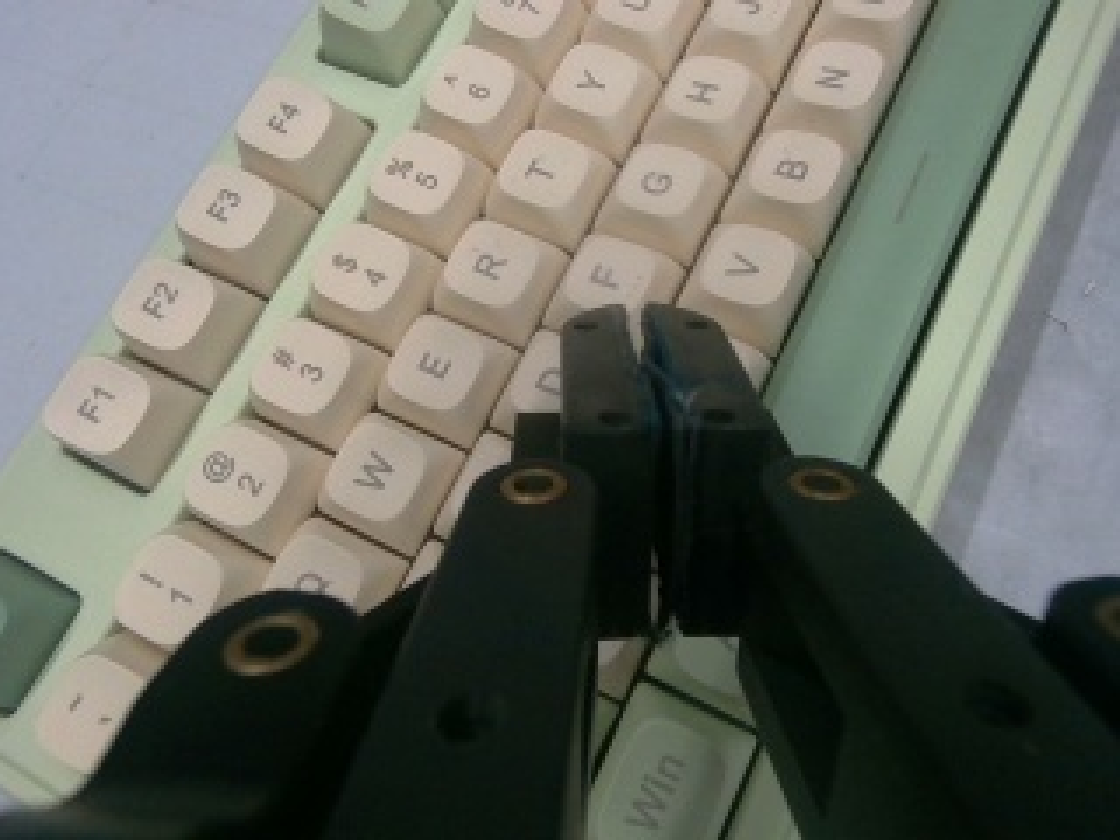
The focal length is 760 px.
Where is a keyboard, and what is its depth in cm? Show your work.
Pixel: (771, 166)
Opposite edges: (11, 456), (1078, 117)
Span in pixels = sqrt((1078 - 11)^2 + (456 - 117)^2) = 1120 px
Actual span ≈ 18.9 cm
Distance = focal length * actual span / span in pixels = 760 * 18.9 / 1120 = 12.8 cm
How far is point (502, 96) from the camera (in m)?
0.13
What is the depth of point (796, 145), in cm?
12.1
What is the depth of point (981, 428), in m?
0.13
